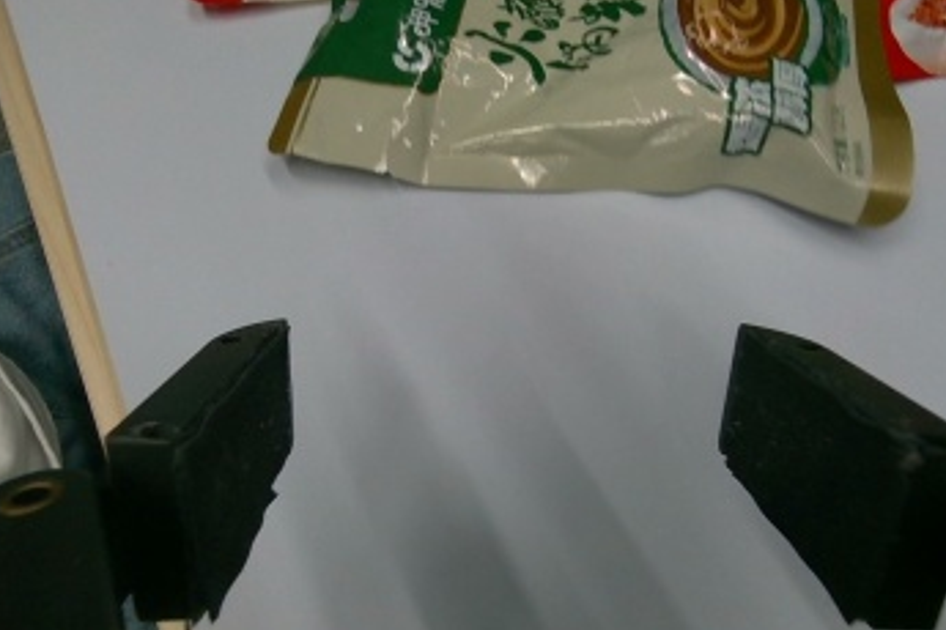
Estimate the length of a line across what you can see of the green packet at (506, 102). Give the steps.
True size ~ 18.2 cm
Opposite edges: (286, 102), (900, 102)
Size in pixels = 900 - 286 = 614 px
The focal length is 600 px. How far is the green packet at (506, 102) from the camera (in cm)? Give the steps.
Depth = focal length * true size / size in pixels = 600 * 18.2 / 614 = 17.8 cm
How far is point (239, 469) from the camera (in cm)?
7.5
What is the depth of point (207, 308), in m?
0.162
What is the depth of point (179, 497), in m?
0.063
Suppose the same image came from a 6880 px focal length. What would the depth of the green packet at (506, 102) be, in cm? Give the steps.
Depth = focal length * true size / size in pixels = 6880 * 18.2 / 614 = 203.9 cm
